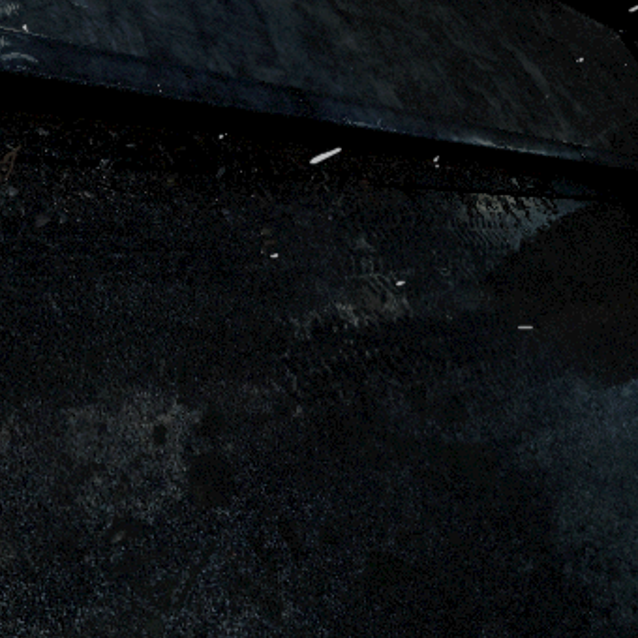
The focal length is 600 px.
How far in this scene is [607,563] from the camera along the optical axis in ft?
15.6

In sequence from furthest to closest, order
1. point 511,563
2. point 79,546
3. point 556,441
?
point 556,441
point 511,563
point 79,546

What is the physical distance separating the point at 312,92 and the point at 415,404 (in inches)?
104

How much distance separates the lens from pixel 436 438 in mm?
4270

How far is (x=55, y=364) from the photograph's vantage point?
9.48ft

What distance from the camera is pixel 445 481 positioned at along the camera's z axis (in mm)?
4131

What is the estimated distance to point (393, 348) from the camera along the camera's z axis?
4.44 m

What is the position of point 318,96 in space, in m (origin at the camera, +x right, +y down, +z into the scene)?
(-0.01, -1.86, 4.88)

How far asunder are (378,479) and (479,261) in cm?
275

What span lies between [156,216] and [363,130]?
225 cm

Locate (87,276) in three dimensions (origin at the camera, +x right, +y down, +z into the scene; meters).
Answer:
(-1.26, -0.24, 3.20)

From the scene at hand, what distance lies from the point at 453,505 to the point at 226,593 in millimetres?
1756

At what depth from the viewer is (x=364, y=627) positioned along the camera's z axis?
3.28 m

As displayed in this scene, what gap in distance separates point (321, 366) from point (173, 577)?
1.59m

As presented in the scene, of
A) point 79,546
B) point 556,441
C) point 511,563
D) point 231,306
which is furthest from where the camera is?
point 556,441

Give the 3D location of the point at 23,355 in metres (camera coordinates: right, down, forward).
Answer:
(-1.41, 0.17, 2.82)

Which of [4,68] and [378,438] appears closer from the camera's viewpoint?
[4,68]

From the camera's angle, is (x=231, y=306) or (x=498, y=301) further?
(x=498, y=301)

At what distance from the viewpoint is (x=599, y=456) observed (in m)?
5.39

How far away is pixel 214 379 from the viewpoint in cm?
340

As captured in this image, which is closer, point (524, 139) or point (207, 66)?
point (207, 66)

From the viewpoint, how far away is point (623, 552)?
195 inches

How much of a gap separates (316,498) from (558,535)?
215cm
